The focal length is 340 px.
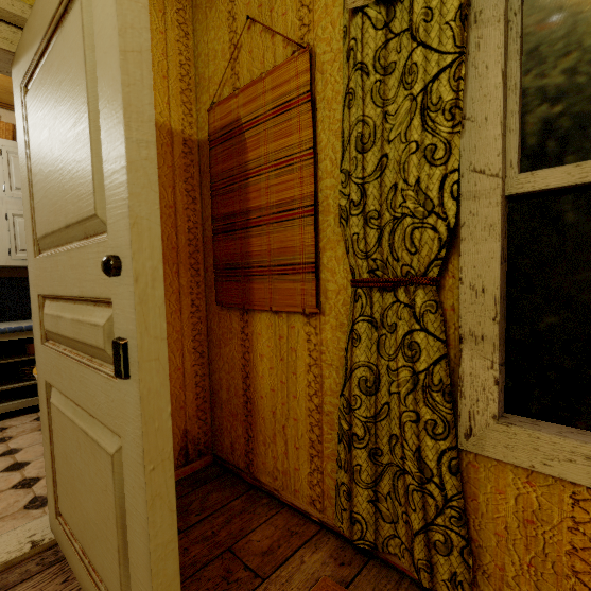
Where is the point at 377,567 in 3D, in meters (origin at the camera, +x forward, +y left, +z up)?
(1.35, -0.33, -1.10)

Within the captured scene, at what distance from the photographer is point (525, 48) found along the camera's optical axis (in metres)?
1.04

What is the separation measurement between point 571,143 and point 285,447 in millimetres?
1638

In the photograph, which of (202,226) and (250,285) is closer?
(250,285)

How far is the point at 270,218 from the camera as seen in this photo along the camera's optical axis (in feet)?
5.41

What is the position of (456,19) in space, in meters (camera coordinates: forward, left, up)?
(0.99, -0.46, 0.79)

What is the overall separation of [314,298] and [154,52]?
1.62 meters

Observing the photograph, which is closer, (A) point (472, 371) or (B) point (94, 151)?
(B) point (94, 151)

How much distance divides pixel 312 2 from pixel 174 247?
4.35 feet

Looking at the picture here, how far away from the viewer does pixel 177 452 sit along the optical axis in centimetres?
199

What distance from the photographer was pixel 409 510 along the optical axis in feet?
3.76

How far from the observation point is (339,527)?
1376 mm

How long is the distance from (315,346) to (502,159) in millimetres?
975

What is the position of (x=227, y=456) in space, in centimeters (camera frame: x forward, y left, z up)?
(206, 42, -99)

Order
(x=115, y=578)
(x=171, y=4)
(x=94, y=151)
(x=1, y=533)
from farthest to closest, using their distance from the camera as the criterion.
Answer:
(x=171, y=4) → (x=1, y=533) → (x=115, y=578) → (x=94, y=151)

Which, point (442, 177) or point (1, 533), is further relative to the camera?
point (1, 533)

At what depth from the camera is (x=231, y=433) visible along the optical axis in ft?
6.61

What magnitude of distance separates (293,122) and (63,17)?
0.84m

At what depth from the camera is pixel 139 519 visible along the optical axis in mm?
834

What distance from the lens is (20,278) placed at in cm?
350

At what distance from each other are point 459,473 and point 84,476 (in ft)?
4.07

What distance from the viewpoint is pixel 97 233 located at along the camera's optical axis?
962mm

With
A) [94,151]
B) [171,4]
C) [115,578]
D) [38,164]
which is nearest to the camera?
[94,151]
